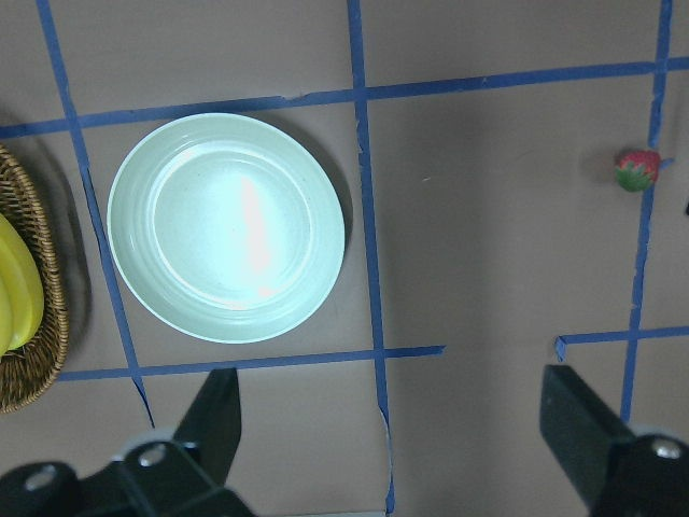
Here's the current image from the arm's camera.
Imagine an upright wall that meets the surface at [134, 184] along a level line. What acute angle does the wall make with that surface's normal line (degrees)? 27
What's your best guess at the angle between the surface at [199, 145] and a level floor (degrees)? 18
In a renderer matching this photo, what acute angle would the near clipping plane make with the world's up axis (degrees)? 71
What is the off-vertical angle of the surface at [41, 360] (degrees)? 56
